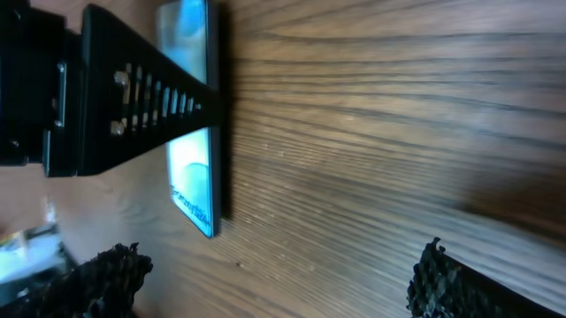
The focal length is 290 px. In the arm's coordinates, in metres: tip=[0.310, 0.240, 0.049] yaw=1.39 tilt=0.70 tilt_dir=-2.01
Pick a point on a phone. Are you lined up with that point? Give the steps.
Phone: pixel (187, 18)
Where the gripper would land if lowered straight down: (359, 204)
Gap right in the picture ≈ -0.119 m
Gap up in the picture ≈ 0.097 m
Picture right, in the arm's axes = (cos(yaw), sin(yaw)) = (cos(1.39), sin(1.39)) = (0.180, 0.984)
Picture up, in the arm's axes = (-sin(yaw), cos(yaw)) = (-0.984, 0.180)
Move = gap right · picture right + gap up · picture up = -0.119 · (0.180, 0.984) + 0.097 · (-0.984, 0.180) = (-0.117, -0.100) m
Goal = tip + move = (0.310, 0.240) + (-0.117, -0.100) = (0.193, 0.140) m
Length of the move = √((-0.117)² + (-0.100)²) = 0.154 m
Lined up (within 0.02 m)? 0.154 ≥ 0.02, so no
